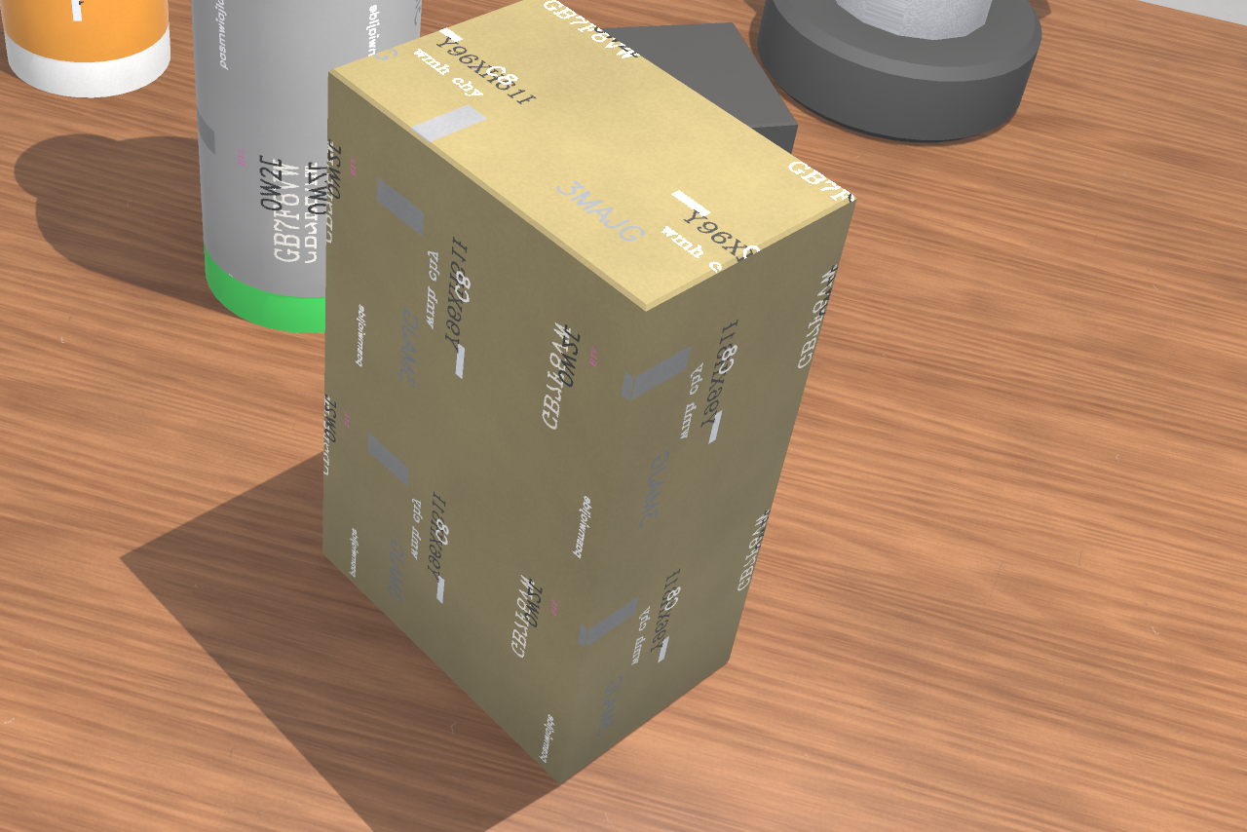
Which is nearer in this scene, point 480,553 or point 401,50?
point 401,50

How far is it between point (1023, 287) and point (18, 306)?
34.3 cm

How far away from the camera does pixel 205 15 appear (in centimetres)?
47.1

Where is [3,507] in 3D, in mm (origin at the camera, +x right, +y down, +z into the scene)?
(-173, 25, 467)

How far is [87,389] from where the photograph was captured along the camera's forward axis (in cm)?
50.5

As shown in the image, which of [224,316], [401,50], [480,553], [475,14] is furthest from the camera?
[475,14]

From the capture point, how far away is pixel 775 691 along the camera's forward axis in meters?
0.456

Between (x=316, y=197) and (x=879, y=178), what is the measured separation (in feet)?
0.784

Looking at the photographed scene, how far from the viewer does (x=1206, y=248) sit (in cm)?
63.7

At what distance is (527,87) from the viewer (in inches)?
14.43

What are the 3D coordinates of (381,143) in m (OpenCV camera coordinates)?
(-0.052, -0.058, 0.359)

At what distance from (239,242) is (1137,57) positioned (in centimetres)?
42.3

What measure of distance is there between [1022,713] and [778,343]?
156mm

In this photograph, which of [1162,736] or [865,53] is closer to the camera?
[1162,736]

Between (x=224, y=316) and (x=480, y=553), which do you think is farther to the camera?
(x=224, y=316)

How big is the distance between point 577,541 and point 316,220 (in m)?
0.182

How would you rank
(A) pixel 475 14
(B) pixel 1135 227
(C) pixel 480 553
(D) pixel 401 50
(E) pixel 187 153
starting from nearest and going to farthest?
(D) pixel 401 50 → (C) pixel 480 553 → (E) pixel 187 153 → (B) pixel 1135 227 → (A) pixel 475 14

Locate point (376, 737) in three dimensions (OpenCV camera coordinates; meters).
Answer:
(-0.063, 0.082, 0.428)

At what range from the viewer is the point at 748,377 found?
366mm

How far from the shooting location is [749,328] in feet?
1.157

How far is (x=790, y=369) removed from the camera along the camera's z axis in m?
0.379

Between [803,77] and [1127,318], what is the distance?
16.0 centimetres

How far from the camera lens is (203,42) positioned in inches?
18.84
